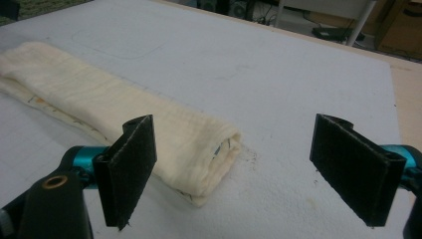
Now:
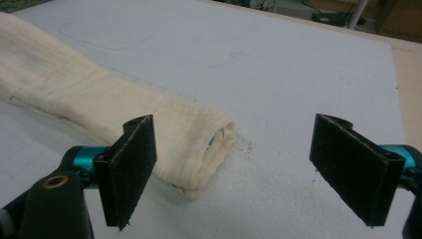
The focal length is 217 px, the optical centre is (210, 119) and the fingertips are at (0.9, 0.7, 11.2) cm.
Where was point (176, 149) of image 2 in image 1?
[183, 157]
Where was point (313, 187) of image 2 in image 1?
[314, 198]
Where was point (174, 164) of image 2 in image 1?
[181, 171]
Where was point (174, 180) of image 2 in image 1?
[181, 187]
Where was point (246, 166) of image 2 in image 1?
[251, 176]
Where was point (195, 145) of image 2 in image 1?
[202, 154]
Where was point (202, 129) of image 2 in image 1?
[209, 139]
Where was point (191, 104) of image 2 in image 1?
[199, 114]
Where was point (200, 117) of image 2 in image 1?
[207, 127]
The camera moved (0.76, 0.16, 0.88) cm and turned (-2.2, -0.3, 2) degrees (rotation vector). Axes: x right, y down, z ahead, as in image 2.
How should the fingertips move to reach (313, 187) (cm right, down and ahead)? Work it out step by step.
Same point in image 1: (314, 198)
Lens distortion: small
With the camera's turn undone = (314, 198) rotated by (2.2, 0.3, -2) degrees = (317, 185)
Shift in x = 317 - 313 = 4 px, too small to triangulate
Depth ~ 16.4 cm
Right of the camera = (x - centre x) * depth / focal length = (313 - 210) * 16.4 / 217 = 7.8 cm
Down from the camera = (y - centre y) * depth / focal length = (187 - 119) * 16.4 / 217 = 5.1 cm
From the fingertips = (right, down, depth) - fingertips = (7.8, 5.1, 16.4) - (0.9, 0.7, 11.2) = (6.9, 4.4, 5.2) cm
If I closed now, would that point be between the fingertips? no
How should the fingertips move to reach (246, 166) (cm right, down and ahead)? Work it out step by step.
Same point in image 1: (251, 176)
Lens distortion: small
With the camera's turn undone = (251, 176) rotated by (2.2, 0.3, -2) degrees = (254, 166)
Shift in x = 254 - 246 = 8 px, too small to triangulate
Depth ~ 17.5 cm
Right of the camera = (x - centre x) * depth / focal length = (246 - 210) * 17.5 / 217 = 2.9 cm
Down from the camera = (y - centre y) * depth / focal length = (166 - 119) * 17.5 / 217 = 3.8 cm
From the fingertips = (right, down, depth) - fingertips = (2.9, 3.8, 17.5) - (0.9, 0.7, 11.2) = (2.0, 3.1, 6.3) cm
If I closed now, would that point be between the fingertips? no
